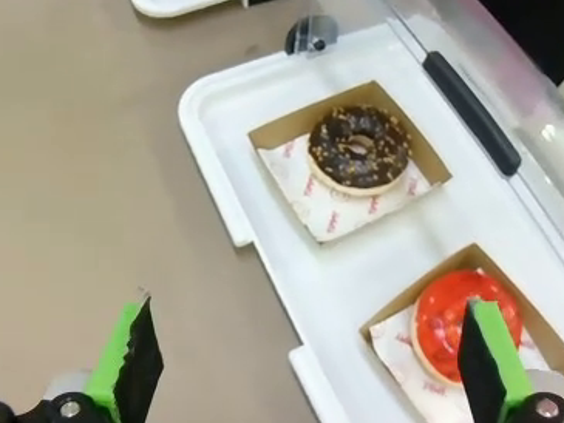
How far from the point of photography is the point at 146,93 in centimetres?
56.3

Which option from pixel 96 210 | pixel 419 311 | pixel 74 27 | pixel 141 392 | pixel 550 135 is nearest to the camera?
pixel 141 392

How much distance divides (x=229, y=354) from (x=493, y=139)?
26.7 centimetres

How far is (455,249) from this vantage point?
1.590 ft

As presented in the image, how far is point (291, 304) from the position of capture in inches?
17.90

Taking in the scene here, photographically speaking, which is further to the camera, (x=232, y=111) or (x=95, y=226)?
(x=232, y=111)

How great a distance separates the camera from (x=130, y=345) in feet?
0.401

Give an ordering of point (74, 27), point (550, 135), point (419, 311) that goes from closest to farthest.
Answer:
point (550, 135) < point (419, 311) < point (74, 27)

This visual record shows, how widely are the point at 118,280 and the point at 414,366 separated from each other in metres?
0.259

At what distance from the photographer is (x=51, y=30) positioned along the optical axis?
603mm

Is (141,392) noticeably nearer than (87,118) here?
Yes

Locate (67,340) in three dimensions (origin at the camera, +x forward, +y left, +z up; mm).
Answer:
(445, 182, -112)

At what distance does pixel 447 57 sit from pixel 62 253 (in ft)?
1.191

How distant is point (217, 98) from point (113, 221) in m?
0.156

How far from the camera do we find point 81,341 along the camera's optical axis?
44.5cm

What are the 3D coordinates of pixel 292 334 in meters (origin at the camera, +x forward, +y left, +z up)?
(0.454, -0.009, -0.101)

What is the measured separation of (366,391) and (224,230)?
18.5 centimetres

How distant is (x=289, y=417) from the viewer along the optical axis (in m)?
0.424

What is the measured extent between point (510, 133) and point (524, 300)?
0.614 ft

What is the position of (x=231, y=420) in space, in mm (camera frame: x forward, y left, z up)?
(421, 41, -166)

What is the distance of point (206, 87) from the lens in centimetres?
53.4

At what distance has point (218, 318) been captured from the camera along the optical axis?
0.459 metres

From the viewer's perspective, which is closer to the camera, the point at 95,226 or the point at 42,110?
the point at 95,226
